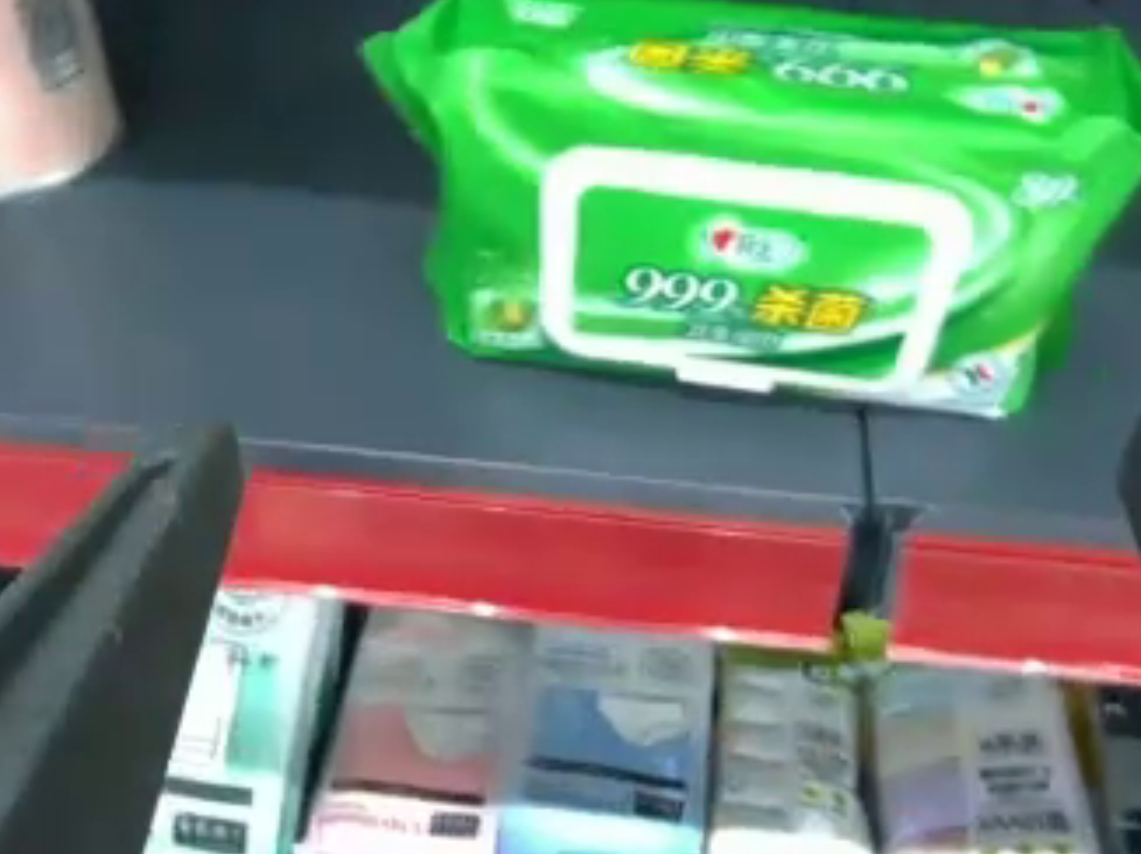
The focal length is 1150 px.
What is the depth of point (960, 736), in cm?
66.8
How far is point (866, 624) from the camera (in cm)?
34.6
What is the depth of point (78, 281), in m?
0.394
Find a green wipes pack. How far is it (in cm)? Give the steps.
Position in the image: (785, 197)
Edge pixels: (442, 165), (1104, 227)
Size in the image = sqrt((1104 - 442)^2 + (227 - 165)^2) = 665 px
Real size ≈ 17.9 cm
Depth = focal length * real size / size in the image = 1150 * 17.9 / 665 = 31.0 cm
